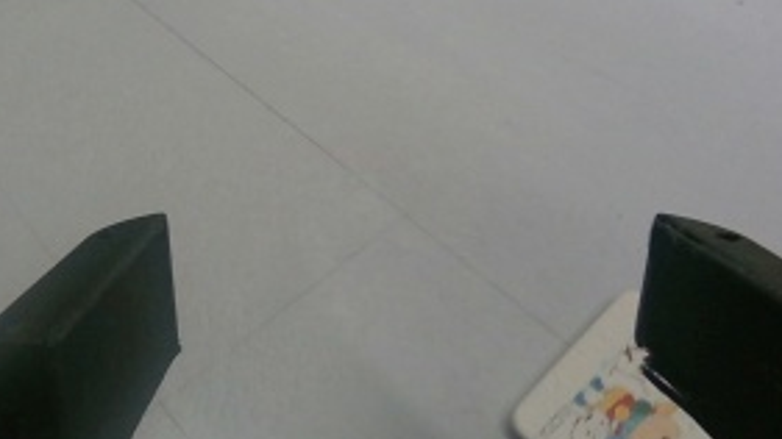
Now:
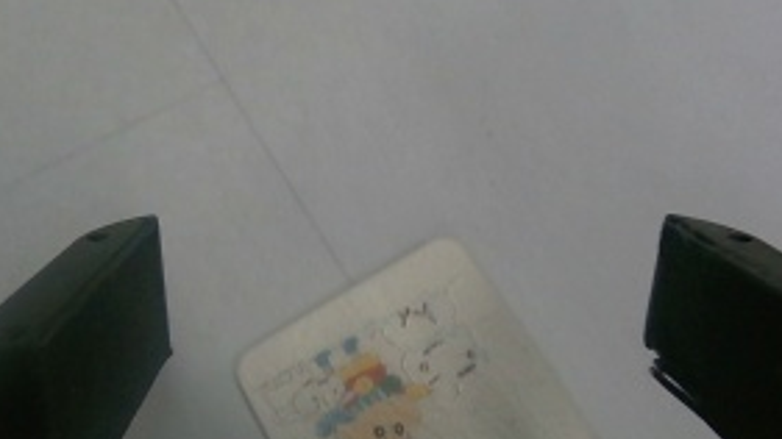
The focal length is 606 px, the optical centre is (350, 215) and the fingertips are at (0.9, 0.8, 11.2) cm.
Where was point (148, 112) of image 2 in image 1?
[358, 248]
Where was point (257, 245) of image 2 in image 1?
[484, 328]
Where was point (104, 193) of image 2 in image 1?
[345, 313]
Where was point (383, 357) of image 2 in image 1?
[627, 388]
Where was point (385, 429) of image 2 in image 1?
out of view
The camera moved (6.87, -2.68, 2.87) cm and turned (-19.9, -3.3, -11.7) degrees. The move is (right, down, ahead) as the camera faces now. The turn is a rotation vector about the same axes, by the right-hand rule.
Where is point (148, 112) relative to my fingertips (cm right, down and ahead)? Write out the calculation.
Same point in image 1: (358, 248)
Lens distortion: small
Without the rotation = (358, 248) rotated by (19.9, 3.3, 11.7) degrees = (409, 38)
Parallax in x = 409 - 148 = 261 px
Pixels from centre = 409 - 350 = 59 px
Depth = (focal length * move right - pixels from centre * move ahead) / parallax = (606 * 6.87 - 59 * 2.87) / 261 = (4163.22 - 169.33) / 261 = 3993.89 / 261 = 15.3 cm
Right of the camera = (x - centre x) * depth / focal length = (148 - 350) * 15.3 / 606 = -5.1 cm
Down from the camera = (y - centre y) * depth / focal length = (112 - 215) * 15.3 / 606 = -2.6 cm
Offset = (right, down, depth) - fingertips = (-5.1, -2.6, 15.3) - (0.9, 0.8, 11.2) = (-6.0, -3.4, 4.1) cm
If I closed now, would that point be between the fingertips? no
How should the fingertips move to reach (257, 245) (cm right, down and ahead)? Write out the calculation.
Same point in image 1: (484, 328)
Lens distortion: small
Without the rotation = (484, 328) rotated by (19.9, 3.3, 11.7) degrees = (515, 146)
Parallax in x = 515 - 257 = 258 px
Pixels from centre = 515 - 350 = 165 px
Depth = (focal length * move right - pixels from centre * move ahead) / parallax = (606 * 6.87 - 165 * 2.87) / 258 = (4163.22 - 473.55) / 258 = 3689.67 / 258 = 14.3 cm
Right of the camera = (x - centre x) * depth / focal length = (257 - 350) * 14.3 / 606 = -2.2 cm
Down from the camera = (y - centre y) * depth / focal length = (245 - 215) * 14.3 / 606 = 0.7 cm
Offset = (right, down, depth) - fingertips = (-2.2, 0.7, 14.3) - (0.9, 0.8, 11.2) = (-3.1, -0.1, 3.1) cm
If I closed now, would that point be between the fingertips? no
